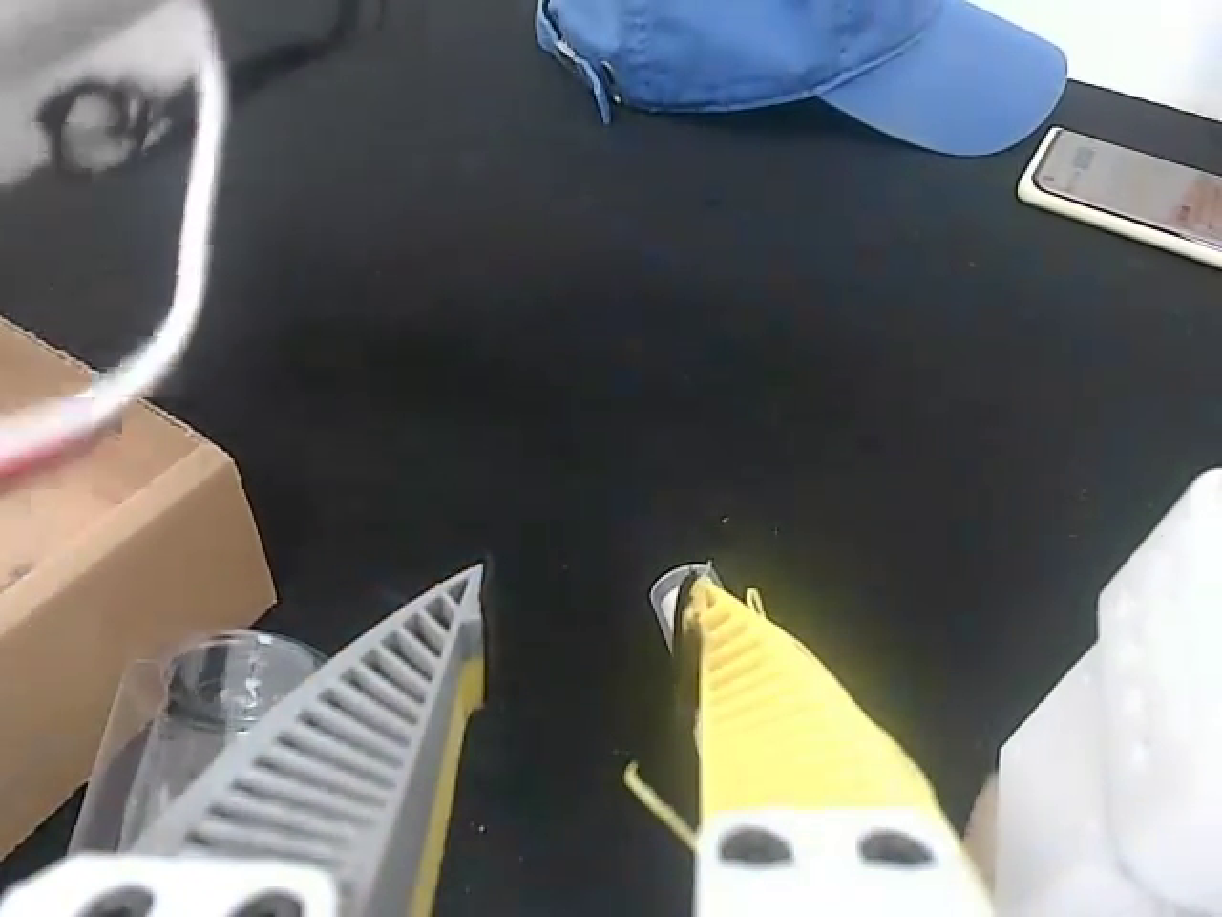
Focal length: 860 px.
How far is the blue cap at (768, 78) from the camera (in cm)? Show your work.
Real size ≈ 26.1 cm
Opposite edges: (581, 78), (1064, 78)
Size in pixels = 1064 − 581 = 483 px
Distance from the camera = focal length × real size ÷ size in pixels = 860 × 26.1 ÷ 483 = 46.5 cm
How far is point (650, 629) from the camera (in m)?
0.228
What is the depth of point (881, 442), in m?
0.285
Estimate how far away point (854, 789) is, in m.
0.087
